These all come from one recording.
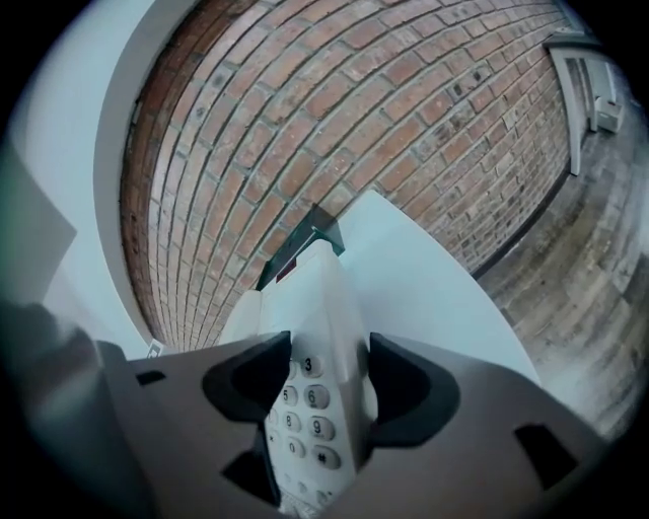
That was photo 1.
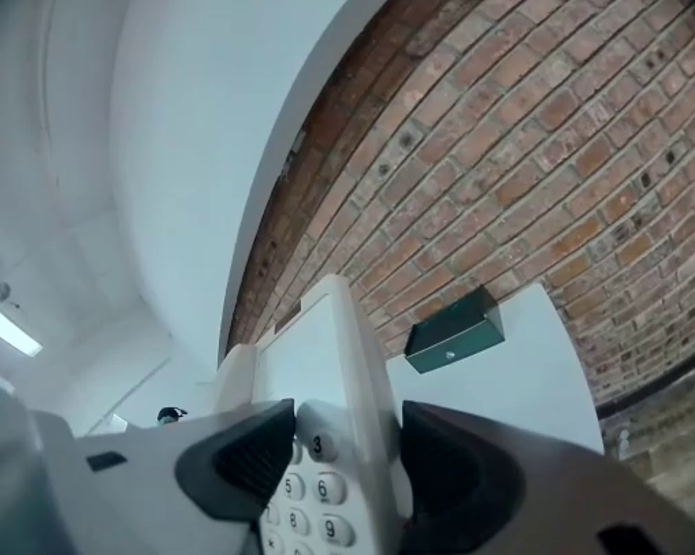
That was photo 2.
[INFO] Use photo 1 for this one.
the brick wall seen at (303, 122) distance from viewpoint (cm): 24.7
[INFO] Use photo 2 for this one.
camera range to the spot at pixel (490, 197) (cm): 36.4
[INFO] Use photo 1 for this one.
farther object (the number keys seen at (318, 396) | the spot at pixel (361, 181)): spot at pixel (361, 181)
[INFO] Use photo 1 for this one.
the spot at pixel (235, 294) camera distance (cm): 53.8
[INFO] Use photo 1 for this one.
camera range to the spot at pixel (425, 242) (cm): 17.2
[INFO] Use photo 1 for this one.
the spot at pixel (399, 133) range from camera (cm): 26.2
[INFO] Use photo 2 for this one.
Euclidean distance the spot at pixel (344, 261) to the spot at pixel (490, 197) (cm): 39.9
